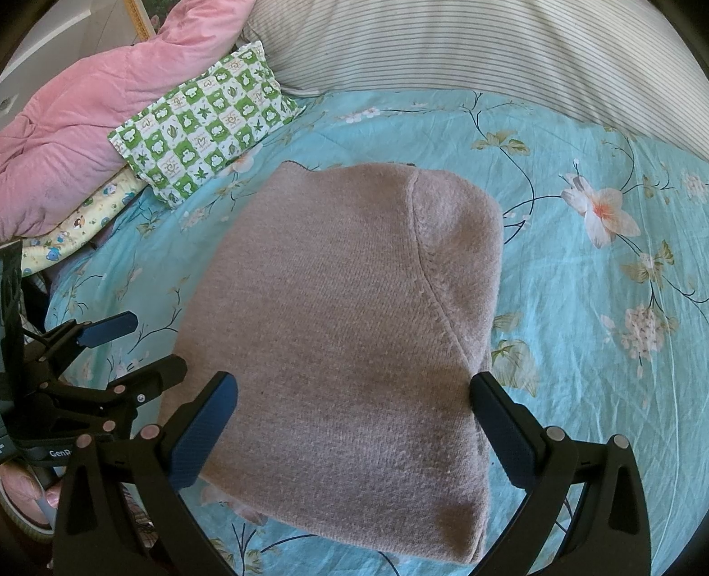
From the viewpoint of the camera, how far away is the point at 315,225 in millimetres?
215

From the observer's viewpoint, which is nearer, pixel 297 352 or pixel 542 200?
pixel 297 352

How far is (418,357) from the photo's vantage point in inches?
5.30

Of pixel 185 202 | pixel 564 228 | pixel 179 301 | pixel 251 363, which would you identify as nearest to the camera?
pixel 251 363

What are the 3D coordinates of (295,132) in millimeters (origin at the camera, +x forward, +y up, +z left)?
(450, 288, 109)

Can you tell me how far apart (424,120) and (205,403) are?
44.0 centimetres

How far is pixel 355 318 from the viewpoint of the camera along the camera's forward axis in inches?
6.14

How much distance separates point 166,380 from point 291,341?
7.9 cm

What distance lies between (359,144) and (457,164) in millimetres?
154

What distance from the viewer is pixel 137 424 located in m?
0.206

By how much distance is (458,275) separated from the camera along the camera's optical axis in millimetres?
164

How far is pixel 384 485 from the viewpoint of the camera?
11.3 centimetres

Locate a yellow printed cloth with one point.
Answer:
(80, 222)

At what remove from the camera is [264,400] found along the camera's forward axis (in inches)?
5.62

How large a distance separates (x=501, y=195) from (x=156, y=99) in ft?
1.905

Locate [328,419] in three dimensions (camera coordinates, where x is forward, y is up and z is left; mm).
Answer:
(131, -67, 13)

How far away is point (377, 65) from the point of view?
41.9 cm

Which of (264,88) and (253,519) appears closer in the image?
(253,519)
